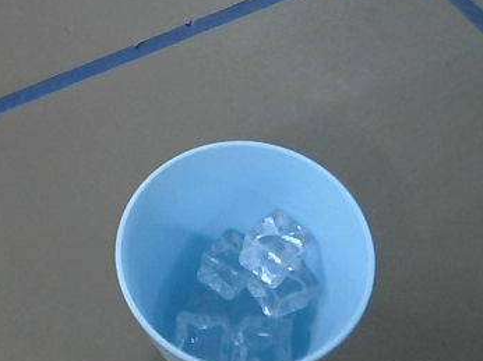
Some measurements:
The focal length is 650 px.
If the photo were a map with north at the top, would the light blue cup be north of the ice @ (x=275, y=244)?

yes

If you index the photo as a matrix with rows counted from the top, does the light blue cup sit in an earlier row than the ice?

yes

